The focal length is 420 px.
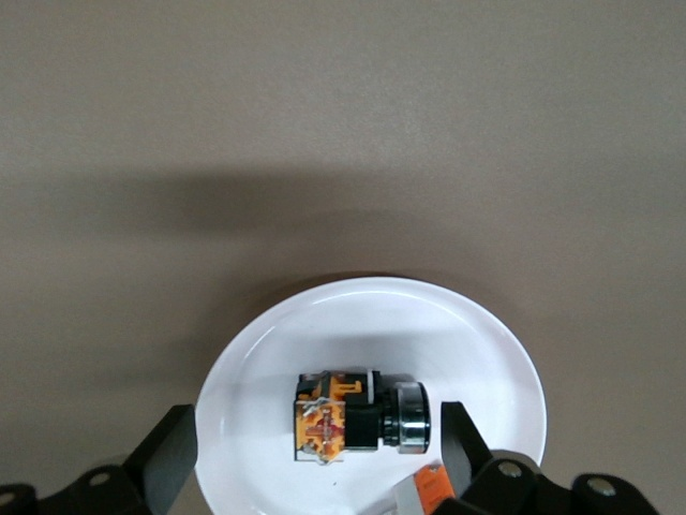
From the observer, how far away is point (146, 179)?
194mm

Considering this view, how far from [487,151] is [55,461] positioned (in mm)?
280

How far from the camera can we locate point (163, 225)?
0.20 metres

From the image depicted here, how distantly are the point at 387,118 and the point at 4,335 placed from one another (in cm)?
21.7

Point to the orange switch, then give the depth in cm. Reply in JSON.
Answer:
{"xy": [363, 416], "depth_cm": 19.9}

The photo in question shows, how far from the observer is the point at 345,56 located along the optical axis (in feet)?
0.61

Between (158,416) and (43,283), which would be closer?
(43,283)

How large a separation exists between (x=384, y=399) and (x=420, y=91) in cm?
15.0

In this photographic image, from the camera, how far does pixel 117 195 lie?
19.5cm

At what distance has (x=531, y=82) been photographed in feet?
0.64

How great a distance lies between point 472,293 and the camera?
0.721ft

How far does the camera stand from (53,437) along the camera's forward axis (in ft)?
0.72

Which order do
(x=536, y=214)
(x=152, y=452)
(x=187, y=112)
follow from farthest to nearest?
1. (x=536, y=214)
2. (x=187, y=112)
3. (x=152, y=452)

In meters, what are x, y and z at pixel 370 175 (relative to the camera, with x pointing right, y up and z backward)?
(0.012, 0.040, -0.201)

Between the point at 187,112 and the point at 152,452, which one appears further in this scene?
the point at 187,112

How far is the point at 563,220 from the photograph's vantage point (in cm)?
21.3

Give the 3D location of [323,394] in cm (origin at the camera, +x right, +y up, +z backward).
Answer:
(-1.1, -6.7, -20.6)

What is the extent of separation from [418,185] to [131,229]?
141 mm

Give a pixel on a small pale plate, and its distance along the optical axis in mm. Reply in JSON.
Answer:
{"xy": [364, 323], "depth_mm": 213}
